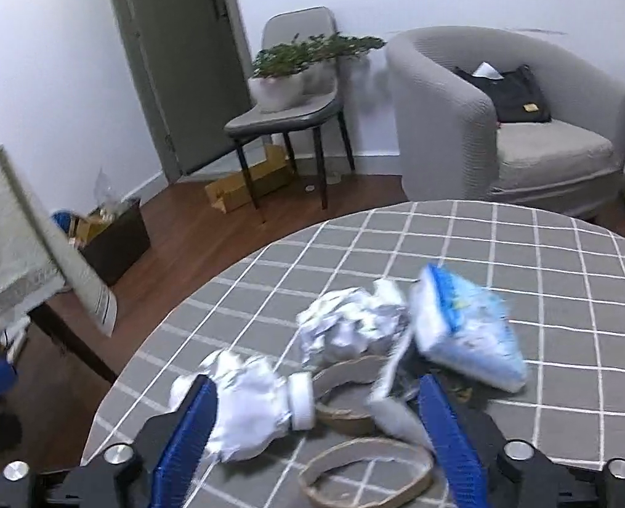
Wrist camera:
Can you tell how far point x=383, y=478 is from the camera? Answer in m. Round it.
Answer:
0.16m
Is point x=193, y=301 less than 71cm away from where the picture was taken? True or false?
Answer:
true
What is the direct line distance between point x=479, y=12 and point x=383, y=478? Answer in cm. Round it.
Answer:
156cm
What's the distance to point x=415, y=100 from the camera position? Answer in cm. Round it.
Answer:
92cm
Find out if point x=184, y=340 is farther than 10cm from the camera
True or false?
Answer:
true
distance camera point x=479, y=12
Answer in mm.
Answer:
1138mm
